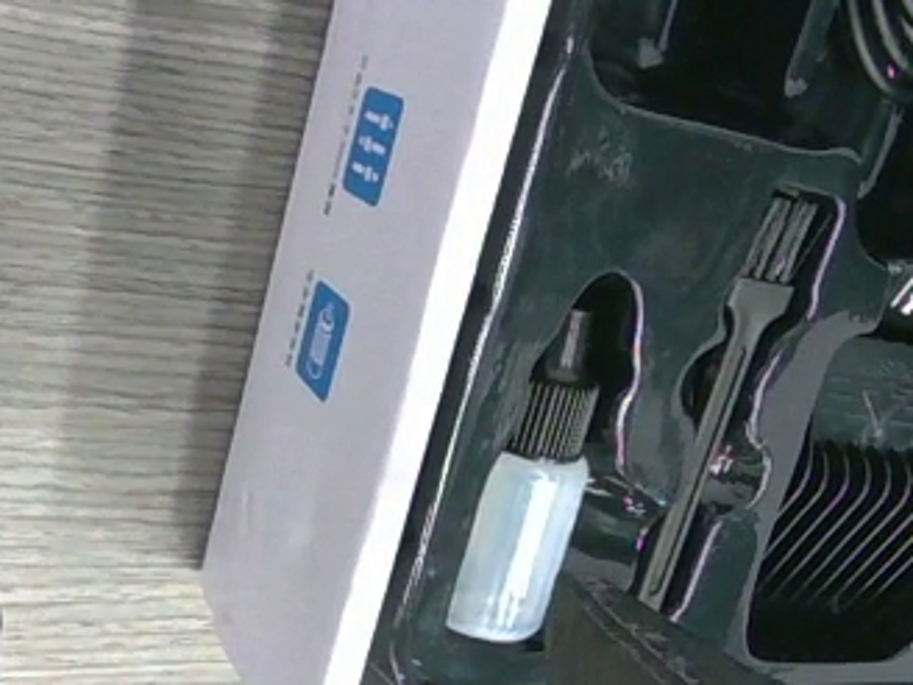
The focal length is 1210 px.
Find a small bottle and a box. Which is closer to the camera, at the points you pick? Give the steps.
Small bottle: pixel (530, 497), depth ≈ 18.3 cm
Box: pixel (407, 321), depth ≈ 15.9 cm
Comparison: 15.9 < 18.3
Closer: box
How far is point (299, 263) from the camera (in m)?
0.197
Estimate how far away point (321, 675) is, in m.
0.173
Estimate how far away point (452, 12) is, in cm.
15.4
